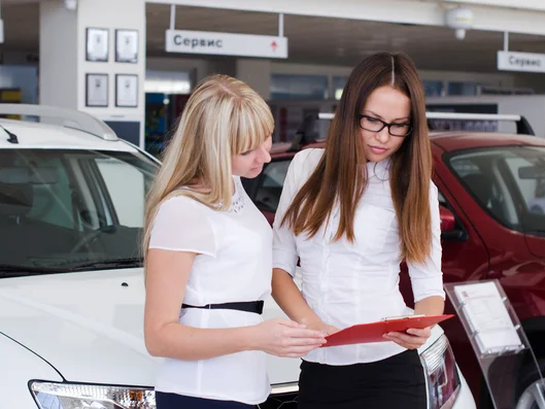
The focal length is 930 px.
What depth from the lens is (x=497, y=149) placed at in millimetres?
4978

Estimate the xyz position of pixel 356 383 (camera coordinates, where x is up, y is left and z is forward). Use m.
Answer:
(-0.44, -0.21, 2.28)

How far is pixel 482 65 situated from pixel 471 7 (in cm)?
918

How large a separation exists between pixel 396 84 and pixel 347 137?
7.0 inches

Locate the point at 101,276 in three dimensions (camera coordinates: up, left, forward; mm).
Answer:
(-256, 608, 3279)

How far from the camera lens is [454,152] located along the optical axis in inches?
190

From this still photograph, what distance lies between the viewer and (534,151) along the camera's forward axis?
5.13 metres

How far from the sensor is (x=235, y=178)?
7.17 feet

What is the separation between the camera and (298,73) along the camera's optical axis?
857 inches

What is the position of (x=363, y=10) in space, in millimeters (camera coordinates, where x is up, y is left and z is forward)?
(2419, -1132, 11572)

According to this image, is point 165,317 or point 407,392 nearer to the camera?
point 165,317

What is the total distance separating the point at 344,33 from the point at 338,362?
12564 millimetres

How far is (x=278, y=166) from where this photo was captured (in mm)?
5552

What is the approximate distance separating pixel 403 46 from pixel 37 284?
14569 mm

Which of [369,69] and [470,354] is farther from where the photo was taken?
[470,354]

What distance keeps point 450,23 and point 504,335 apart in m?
8.48

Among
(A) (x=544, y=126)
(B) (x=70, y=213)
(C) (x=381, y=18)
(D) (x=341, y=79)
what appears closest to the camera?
(B) (x=70, y=213)

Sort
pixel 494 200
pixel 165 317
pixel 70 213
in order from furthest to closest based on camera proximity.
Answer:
pixel 494 200 → pixel 70 213 → pixel 165 317

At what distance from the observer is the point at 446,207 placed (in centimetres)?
461

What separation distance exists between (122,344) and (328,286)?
666 mm

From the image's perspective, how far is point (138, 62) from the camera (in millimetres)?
9989

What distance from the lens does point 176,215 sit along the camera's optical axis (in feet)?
6.49

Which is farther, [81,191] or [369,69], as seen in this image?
[81,191]
